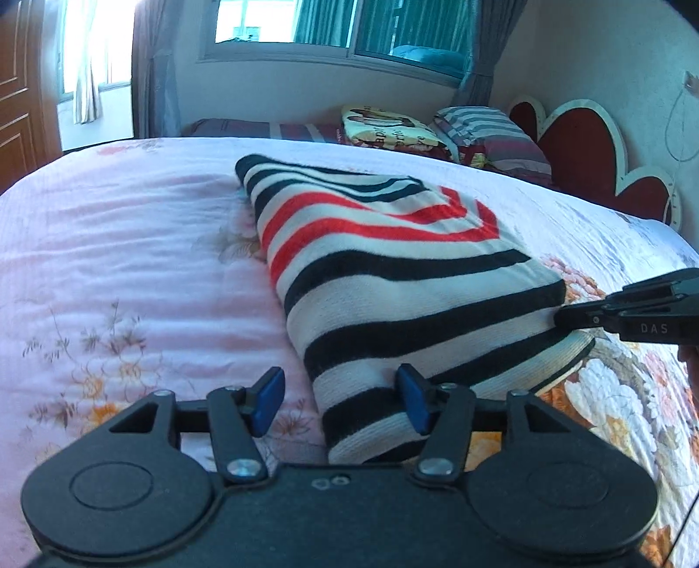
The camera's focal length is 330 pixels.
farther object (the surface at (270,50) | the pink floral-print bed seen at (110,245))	surface at (270,50)
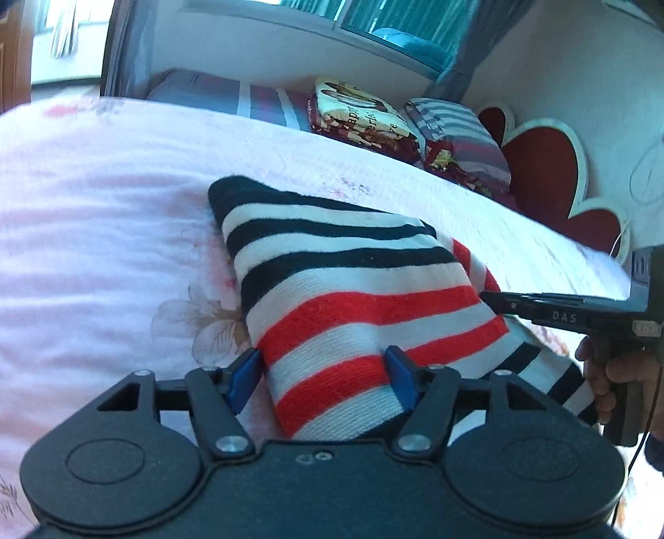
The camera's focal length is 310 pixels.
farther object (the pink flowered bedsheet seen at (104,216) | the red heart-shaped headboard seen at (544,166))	red heart-shaped headboard
